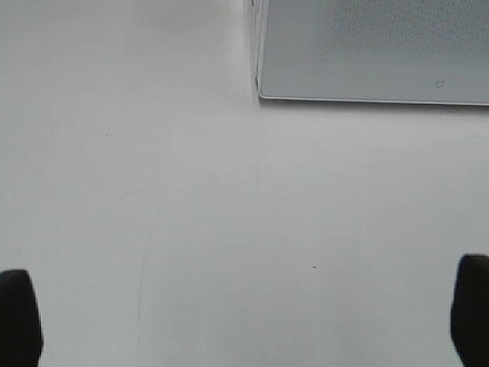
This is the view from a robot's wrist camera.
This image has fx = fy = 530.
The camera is 36.3 cm above the table.
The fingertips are 25.0 cm off the table.
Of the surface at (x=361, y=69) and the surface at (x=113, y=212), the surface at (x=113, y=212) is lower.
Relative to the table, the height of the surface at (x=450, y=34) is 9.5 cm.
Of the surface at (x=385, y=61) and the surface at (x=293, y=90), the surface at (x=293, y=90) is lower.
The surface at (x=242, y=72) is 0.0 cm above the table.
